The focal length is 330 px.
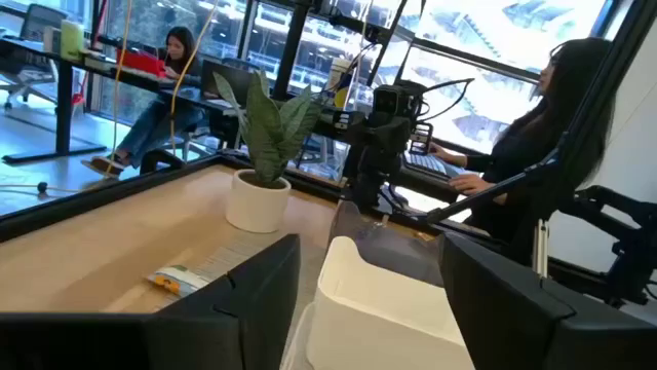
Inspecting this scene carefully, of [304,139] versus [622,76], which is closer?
[304,139]

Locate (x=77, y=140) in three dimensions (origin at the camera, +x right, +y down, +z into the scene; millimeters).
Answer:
(-2236, -426, 2894)

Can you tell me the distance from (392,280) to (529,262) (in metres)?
0.458

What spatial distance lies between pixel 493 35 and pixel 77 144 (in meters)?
3.847

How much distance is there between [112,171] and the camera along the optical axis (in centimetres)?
255.9

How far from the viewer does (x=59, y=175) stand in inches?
94.15

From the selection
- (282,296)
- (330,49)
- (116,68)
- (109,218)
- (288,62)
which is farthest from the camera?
(330,49)

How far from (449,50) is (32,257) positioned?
3392mm

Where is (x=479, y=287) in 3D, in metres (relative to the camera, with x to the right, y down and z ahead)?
(0.036, 0.024, 0.080)

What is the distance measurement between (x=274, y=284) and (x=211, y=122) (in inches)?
110.87

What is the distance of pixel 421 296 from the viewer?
1.441ft

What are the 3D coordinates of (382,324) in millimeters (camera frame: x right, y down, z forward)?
(47, 125, 305)

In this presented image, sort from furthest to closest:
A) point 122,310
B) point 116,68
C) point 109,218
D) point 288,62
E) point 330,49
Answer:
point 330,49 → point 116,68 → point 288,62 → point 109,218 → point 122,310

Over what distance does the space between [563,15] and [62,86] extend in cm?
418.7

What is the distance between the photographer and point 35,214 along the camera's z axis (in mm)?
385

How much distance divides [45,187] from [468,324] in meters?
2.844

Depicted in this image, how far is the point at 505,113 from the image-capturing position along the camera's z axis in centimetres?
320.2

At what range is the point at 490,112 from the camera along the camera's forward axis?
10.547ft

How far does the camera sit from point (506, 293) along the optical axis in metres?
0.069

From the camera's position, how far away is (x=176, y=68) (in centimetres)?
258.9

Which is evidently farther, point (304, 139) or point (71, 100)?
point (71, 100)

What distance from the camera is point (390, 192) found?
2.621 ft

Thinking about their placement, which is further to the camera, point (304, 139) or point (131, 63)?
point (131, 63)
